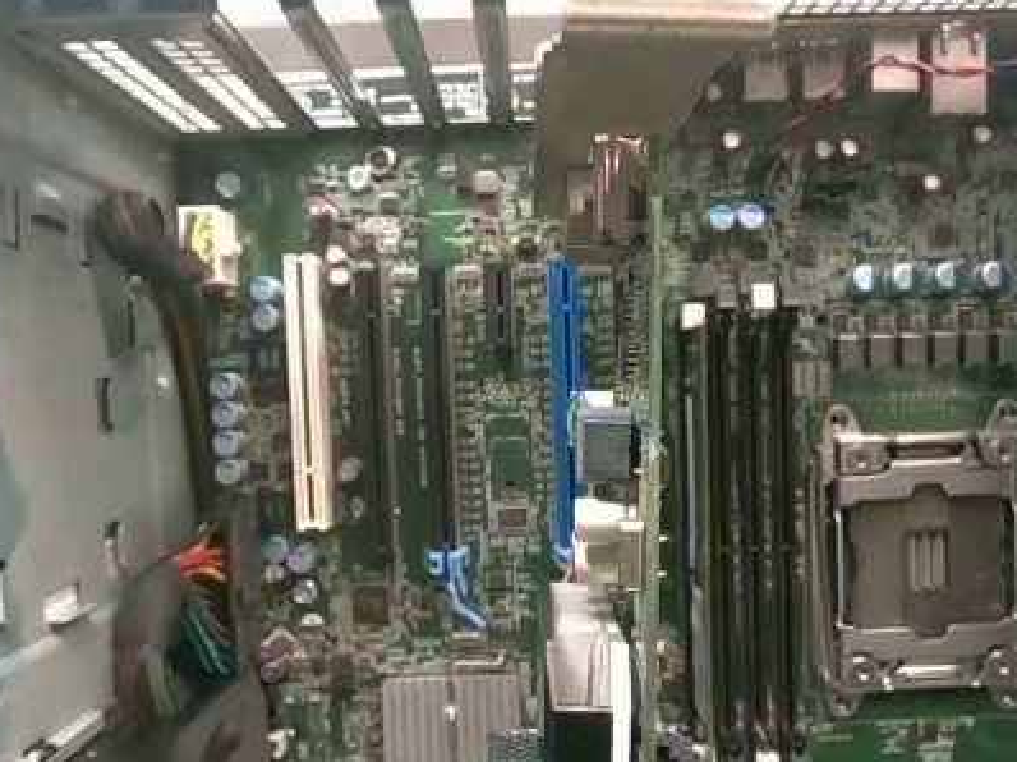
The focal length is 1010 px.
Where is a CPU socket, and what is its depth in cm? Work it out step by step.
Pixel: (923, 515)
Edges: (920, 433), (928, 689)
Size in the image = √((928 - 920)² + (689 - 433)²) = 256 px
Physical size ≈ 8.4 cm
Depth = focal length · physical size / size in the image = 1010 · 8.4 / 256 = 33.1 cm
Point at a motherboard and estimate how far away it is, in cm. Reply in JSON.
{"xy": [931, 326], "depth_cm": 32.5}
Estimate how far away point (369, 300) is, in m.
0.32
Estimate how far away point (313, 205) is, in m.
0.32
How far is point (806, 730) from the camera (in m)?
0.33
